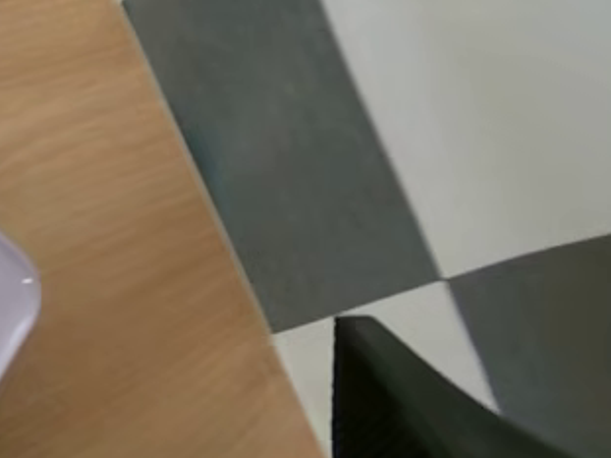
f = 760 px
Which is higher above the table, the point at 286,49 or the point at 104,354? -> The point at 286,49.
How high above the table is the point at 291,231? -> Roughly 1.2 in.
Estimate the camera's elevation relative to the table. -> Roughly 10.0 in.
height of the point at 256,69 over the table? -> Roughly 1.9 in.
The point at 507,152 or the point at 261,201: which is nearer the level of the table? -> The point at 261,201.
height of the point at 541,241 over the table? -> Roughly 5.2 in.
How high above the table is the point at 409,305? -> Roughly 2.7 in.
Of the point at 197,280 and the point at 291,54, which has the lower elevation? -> The point at 197,280.
